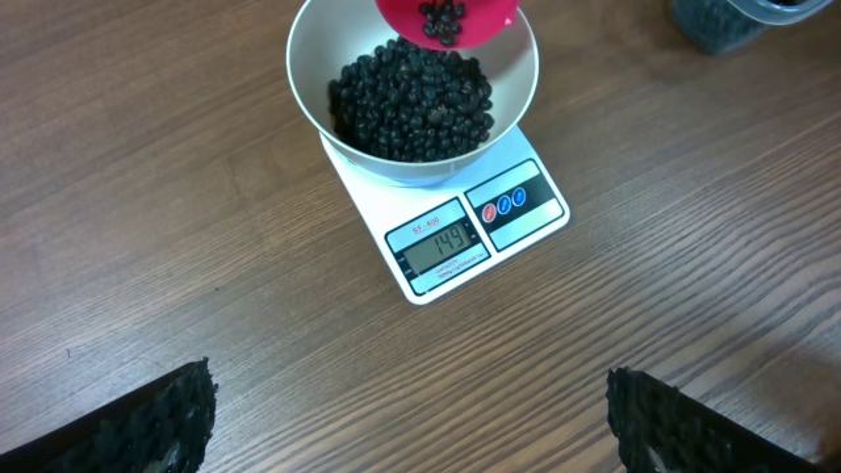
**Are my finger tips less than 170 millimetres off from the scale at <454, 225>? True or false?**
false

**Lateral shift needed to align the end effector with the pink scoop? A rough figure will do. Write numbers in words.**
right: thirty-five millimetres

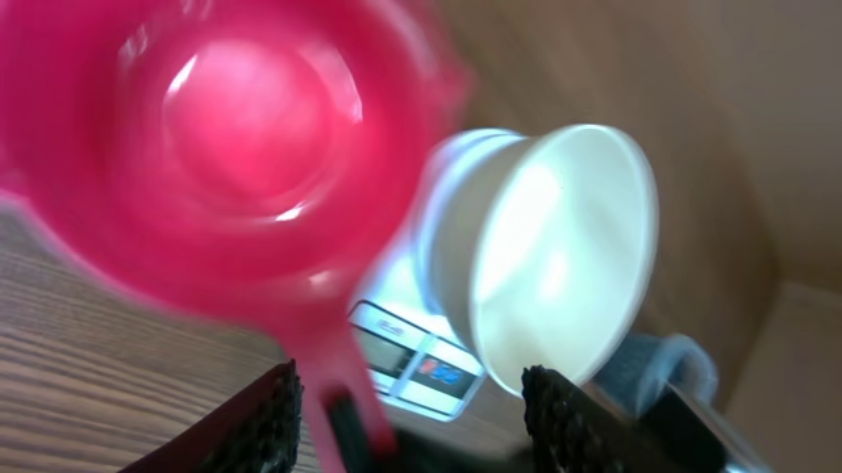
**Are my finger tips less than 120 millimetres off from the pink scoop? True or false?**
false

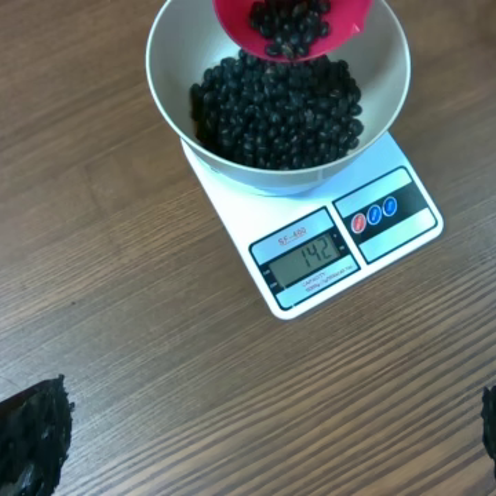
**Are my finger tips less than 600 millimetres off from the bowl at <190, 42>? True or false?**
true

